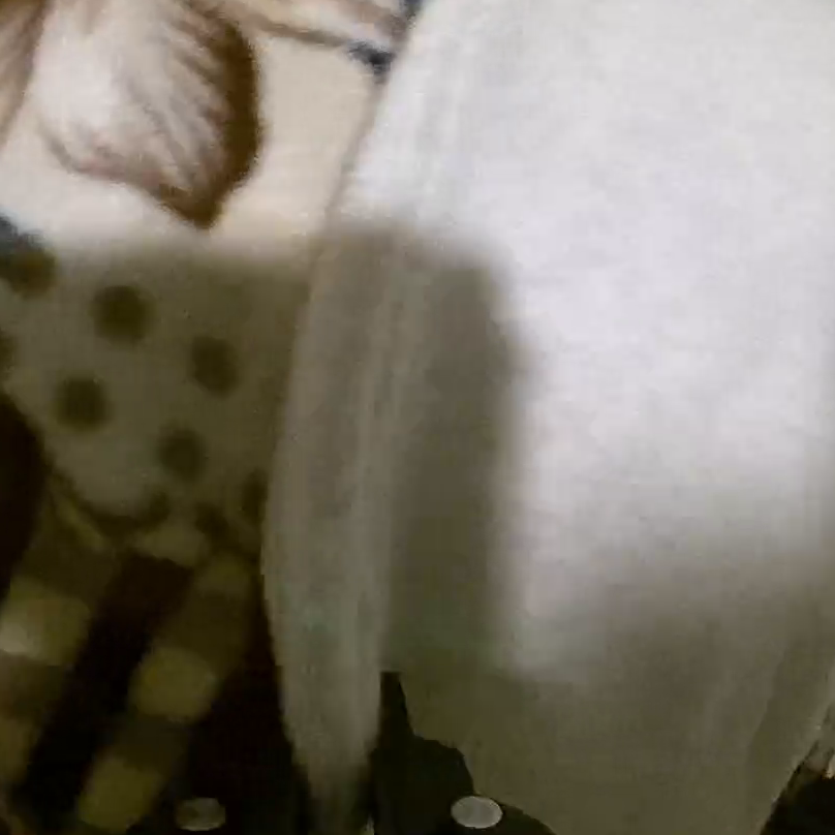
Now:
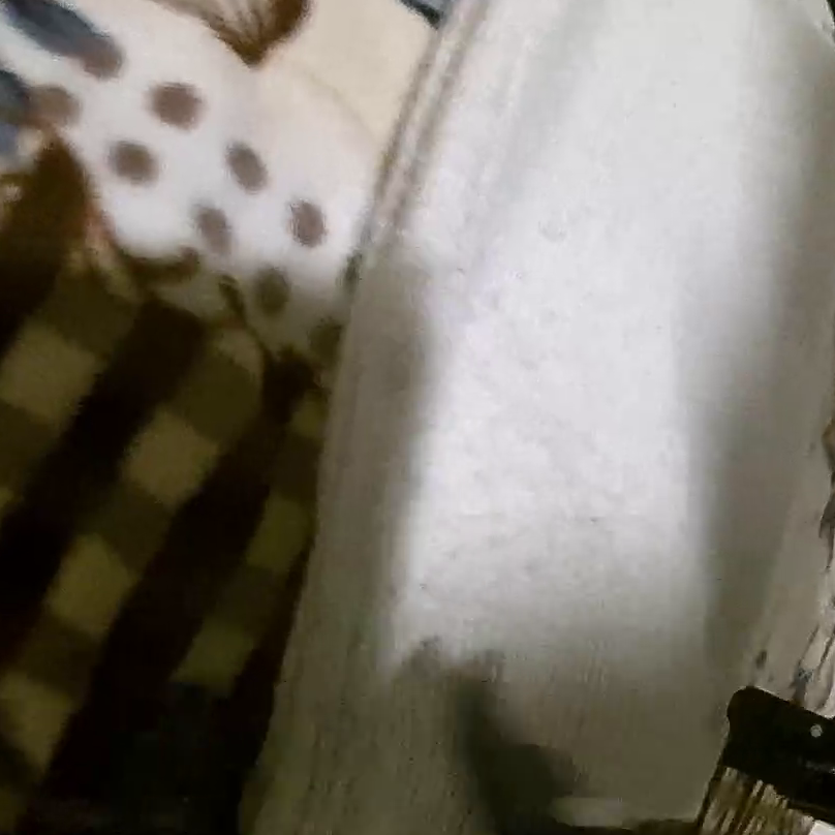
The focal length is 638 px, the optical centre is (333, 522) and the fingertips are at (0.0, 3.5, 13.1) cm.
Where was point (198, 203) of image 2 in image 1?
[162, 432]
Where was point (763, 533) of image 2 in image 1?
out of view
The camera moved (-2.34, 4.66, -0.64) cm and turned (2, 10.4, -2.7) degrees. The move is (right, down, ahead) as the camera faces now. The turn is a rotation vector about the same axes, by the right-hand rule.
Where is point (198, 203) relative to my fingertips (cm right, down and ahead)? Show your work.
Same point in image 1: (162, 432)
Lens distortion: too large to triangulate
Estimated depth ≈ 11.1 cm
Right of the camera ≈ -2.6 cm
Down from the camera ≈ -6.2 cm
From the fingertips = (right, down, depth) − fingertips = (-2.6, -6.2, 11.1) − (0.0, 3.5, 13.1) = (-2.6, -9.7, -2.0) cm
Is that point where the fingertips would close? no
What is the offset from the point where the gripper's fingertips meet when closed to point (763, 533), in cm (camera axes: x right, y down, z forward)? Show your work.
Same point in image 1: out of view, so can't triangulate
Estimated depth ≈ 24.4 cm
Right of the camera ≈ 19.7 cm
Down from the camera ≈ 0.5 cm
From the fingertips = (right, down, depth) − fingertips = (19.7, 0.5, 24.4) − (0.0, 3.5, 13.1) = (19.7, -3.0, 11.3) cm
Is that point where the fingertips would close? no
